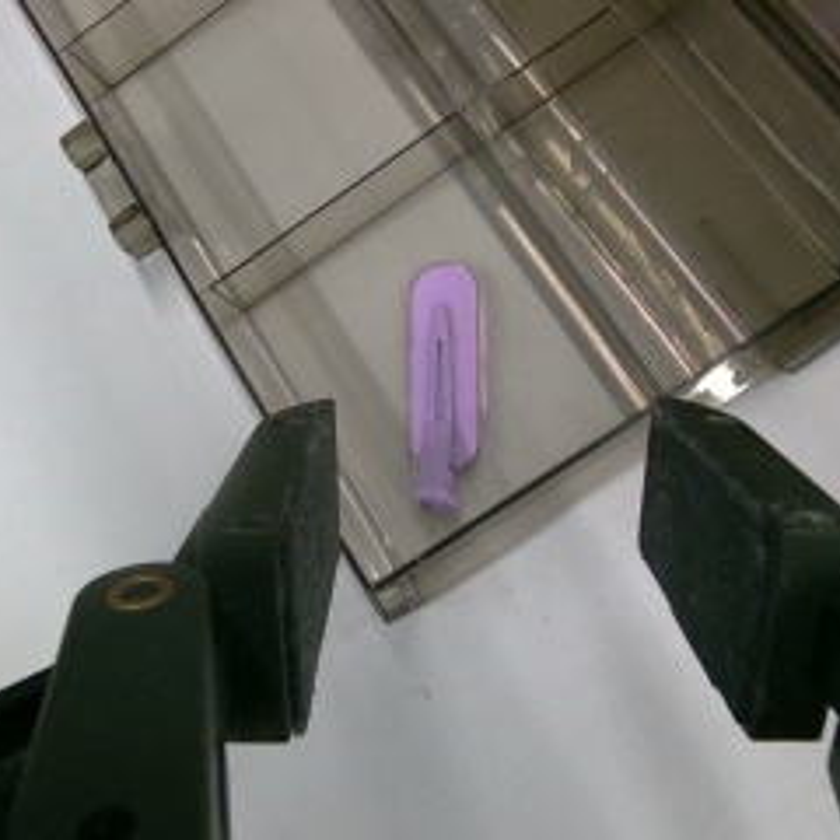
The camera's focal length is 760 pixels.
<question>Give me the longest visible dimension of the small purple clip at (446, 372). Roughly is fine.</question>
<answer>2 inches.</answer>
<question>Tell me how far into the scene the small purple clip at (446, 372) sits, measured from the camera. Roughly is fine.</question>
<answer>6 inches.</answer>
